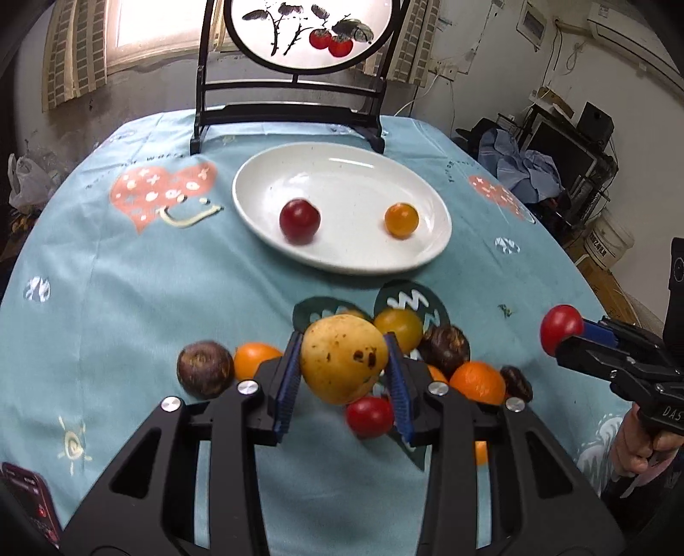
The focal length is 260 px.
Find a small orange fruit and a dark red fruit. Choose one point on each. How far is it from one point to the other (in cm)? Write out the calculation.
Small orange fruit: pixel (401, 219), depth ≈ 27.3 cm
Dark red fruit: pixel (299, 220), depth ≈ 22.9 cm
Offset across the image ≈ 10.1 cm
Depth offset = 27.3 − 22.9 = 4.4 cm
Distance = √(offset across the image² + depth offset²) = √(10.1² + 4.4²) = 11.0 cm
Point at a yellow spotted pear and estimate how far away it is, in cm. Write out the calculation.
Pixel: (344, 358)
Edge pixels: (303, 377), (382, 337)
Span in the image = √((382 − 303)² + (377 − 337)²) = 89 px
Real span ≈ 3.6 cm
Distance from the camera = focal length × real span / span in the image = 260 × 3.6 / 89 = 10.5 cm
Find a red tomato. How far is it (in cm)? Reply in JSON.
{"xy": [370, 416], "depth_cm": 14.5}
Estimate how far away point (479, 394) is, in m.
0.149
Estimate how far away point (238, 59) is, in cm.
70.7
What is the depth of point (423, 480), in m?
0.135
